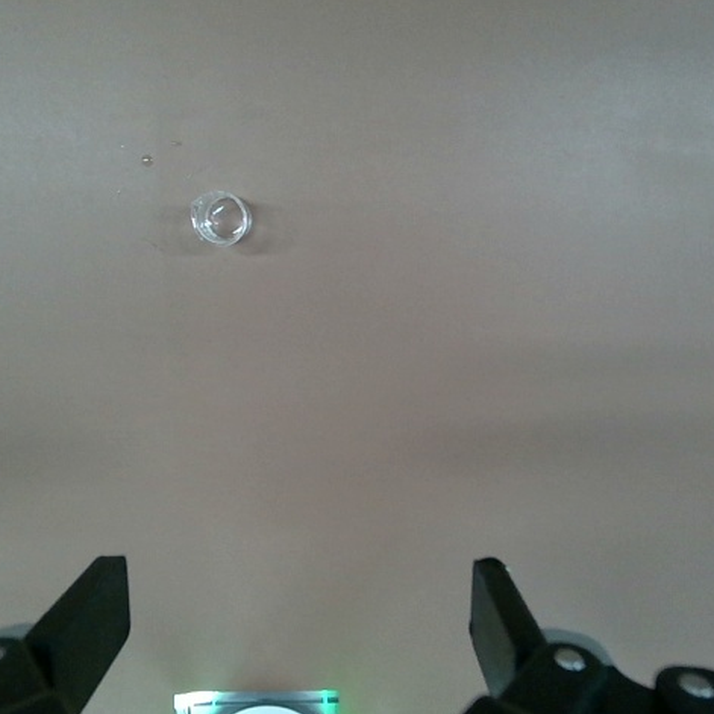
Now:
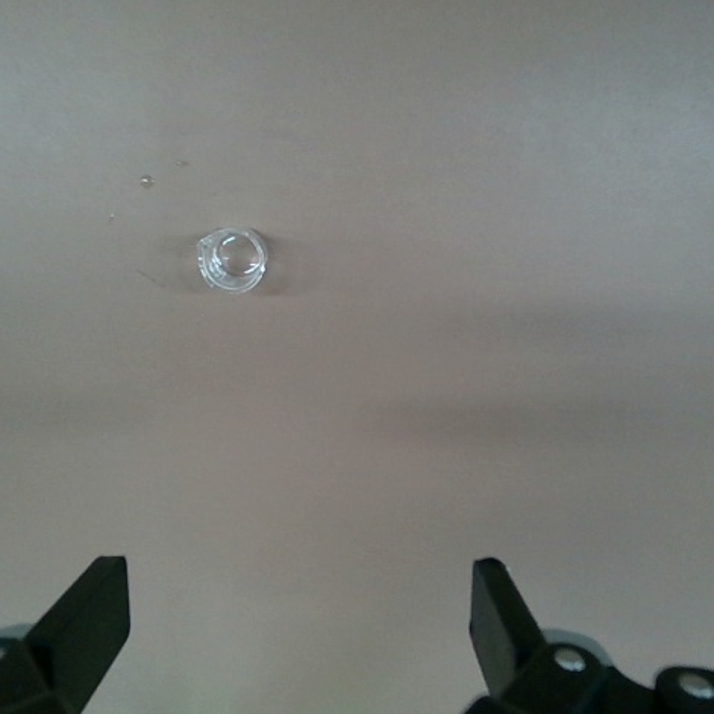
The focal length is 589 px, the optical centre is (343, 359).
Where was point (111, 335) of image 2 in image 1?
[120, 295]
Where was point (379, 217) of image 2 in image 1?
[346, 182]
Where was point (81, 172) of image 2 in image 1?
[91, 154]
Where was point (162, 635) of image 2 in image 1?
[174, 571]
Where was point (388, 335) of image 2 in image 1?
[360, 286]
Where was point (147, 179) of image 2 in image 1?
[147, 158]
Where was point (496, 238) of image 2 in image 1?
[449, 196]
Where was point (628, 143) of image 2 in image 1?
[557, 108]
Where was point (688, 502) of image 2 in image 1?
[643, 431]
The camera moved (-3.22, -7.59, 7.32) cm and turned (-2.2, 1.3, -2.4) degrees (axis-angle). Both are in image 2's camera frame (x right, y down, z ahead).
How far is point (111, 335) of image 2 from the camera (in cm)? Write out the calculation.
In image 1: (120, 295)
Lens distortion: small
With the camera's turn undone = (120, 295) rotated by (2.2, -1.3, 2.4) degrees = (107, 262)
Shift in y = 262 - 335 = -73 px
Pixels from centre = 262 - 359 = -97 px
Depth = (focal length · move down - pixels from centre · move ahead) / shift = (589 · (-7.59) - (-97) · 7.32) / (-73) = (-4470.51 - (-710.04)) / (-73) = -3760.47 / (-73) = 51.5 cm
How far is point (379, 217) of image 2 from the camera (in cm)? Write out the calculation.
In image 1: (346, 182)
Lens distortion: small
With the camera's turn undone = (346, 182) rotated by (2.2, -1.3, 2.4) degrees = (341, 157)
Shift in y = 157 - 217 = -60 px
Pixels from centre = 157 - 359 = -202 px
Depth = (focal length · move down - pixels from centre · move ahead) / shift = (589 · (-7.59) - (-202) · 7.32) / (-60) = (-4470.51 - (-1478.64)) / (-60) = -2991.87 / (-60) = 49.9 cm
